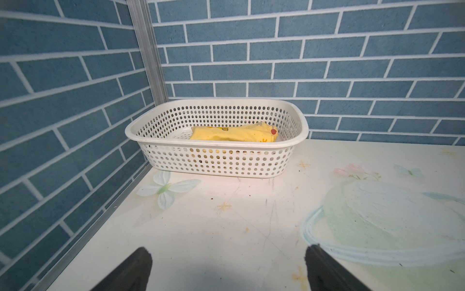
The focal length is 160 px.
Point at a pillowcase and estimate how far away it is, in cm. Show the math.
Location: (233, 133)
Edges: (191, 130), (278, 132)
Span in the image = √((278 - 191)² + (132 - 130)²) = 87 px
True span ≈ 20.6 cm
Depth = focal length · true span / span in the image = 160 · 20.6 / 87 = 37.9 cm
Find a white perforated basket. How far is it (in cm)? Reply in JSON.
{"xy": [216, 161], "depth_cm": 30.1}
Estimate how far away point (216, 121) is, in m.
0.476
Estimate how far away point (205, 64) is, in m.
0.431
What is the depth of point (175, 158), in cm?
31.6
